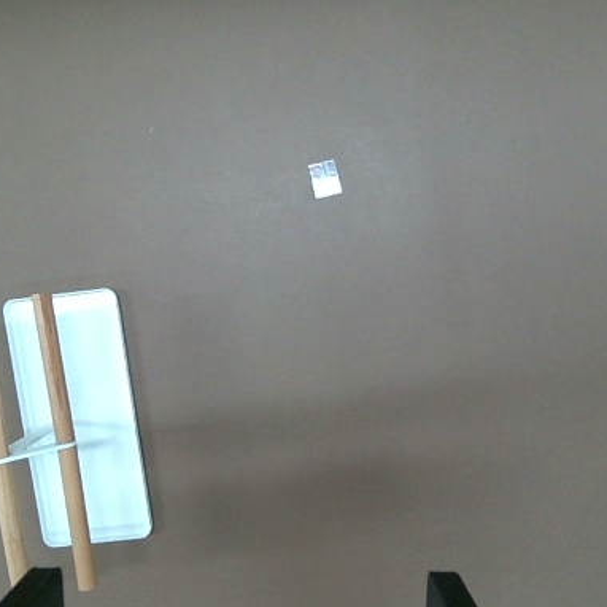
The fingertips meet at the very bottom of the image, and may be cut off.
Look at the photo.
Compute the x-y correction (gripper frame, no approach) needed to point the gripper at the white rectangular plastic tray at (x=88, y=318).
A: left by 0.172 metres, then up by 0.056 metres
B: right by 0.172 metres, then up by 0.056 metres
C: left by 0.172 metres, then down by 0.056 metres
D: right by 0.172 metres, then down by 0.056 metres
A
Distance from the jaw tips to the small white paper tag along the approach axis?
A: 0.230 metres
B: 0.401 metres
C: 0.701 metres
B
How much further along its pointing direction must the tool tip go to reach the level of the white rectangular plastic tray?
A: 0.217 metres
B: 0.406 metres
B
